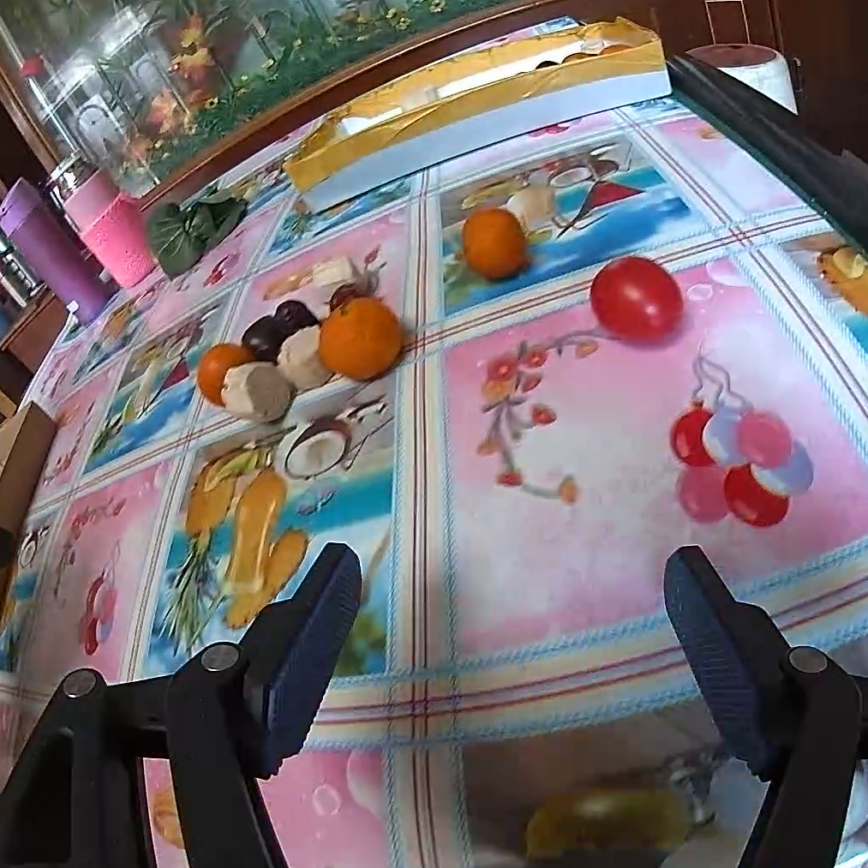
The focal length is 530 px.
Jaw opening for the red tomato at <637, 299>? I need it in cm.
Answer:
3.2 centimetres
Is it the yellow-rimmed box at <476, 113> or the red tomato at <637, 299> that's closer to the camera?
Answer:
the red tomato
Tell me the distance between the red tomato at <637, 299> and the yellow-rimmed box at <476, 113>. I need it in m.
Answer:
0.237 metres
